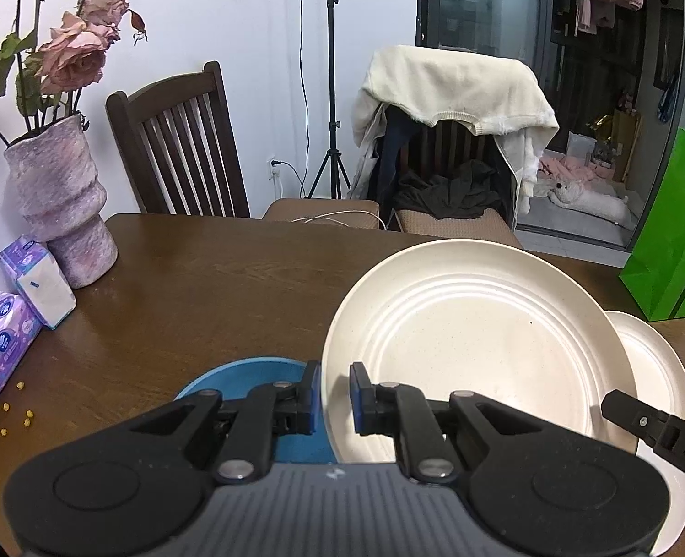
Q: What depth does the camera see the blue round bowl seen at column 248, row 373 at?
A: Roughly 24.1cm.
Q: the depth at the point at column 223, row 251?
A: Roughly 46.8cm.
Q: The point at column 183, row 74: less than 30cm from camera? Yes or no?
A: No.
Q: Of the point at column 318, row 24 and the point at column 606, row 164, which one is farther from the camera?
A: The point at column 606, row 164.
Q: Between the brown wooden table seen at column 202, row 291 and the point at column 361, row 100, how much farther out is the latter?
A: Roughly 58.3cm.
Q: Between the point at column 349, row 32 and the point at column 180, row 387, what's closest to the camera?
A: The point at column 180, row 387.
